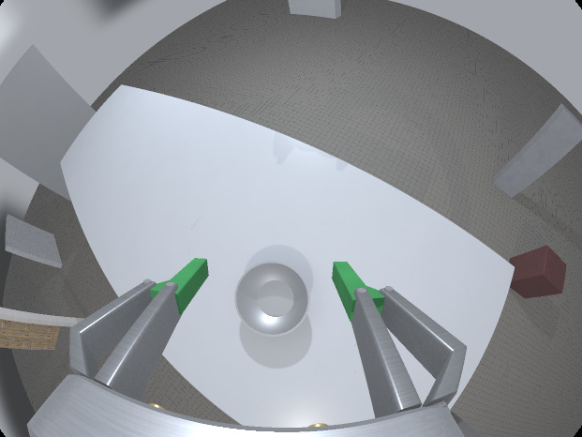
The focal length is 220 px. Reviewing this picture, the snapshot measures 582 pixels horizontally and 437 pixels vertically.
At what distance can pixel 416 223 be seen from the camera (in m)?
0.338

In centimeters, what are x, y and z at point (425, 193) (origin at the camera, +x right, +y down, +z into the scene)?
(75.4, -13.9, 109.7)

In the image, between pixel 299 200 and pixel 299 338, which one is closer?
pixel 299 338

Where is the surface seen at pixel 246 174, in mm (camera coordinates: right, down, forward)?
(-85, -84, 418)

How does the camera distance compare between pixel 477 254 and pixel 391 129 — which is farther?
pixel 391 129

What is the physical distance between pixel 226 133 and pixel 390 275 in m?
0.438

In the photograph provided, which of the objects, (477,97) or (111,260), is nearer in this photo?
(111,260)

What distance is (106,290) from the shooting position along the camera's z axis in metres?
1.181

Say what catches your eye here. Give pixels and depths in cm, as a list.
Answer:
- bowl (272, 298): 33.0 cm

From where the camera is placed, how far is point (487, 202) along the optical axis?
101.0cm

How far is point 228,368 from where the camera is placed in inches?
11.86

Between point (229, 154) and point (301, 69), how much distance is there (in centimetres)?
163.3

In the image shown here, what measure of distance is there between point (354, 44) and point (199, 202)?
227.9cm

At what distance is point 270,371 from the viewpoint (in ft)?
0.960

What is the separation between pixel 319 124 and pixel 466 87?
1540 millimetres

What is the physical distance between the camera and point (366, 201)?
36.5 centimetres

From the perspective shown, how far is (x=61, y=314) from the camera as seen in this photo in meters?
1.168

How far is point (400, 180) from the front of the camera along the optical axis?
3.756 feet
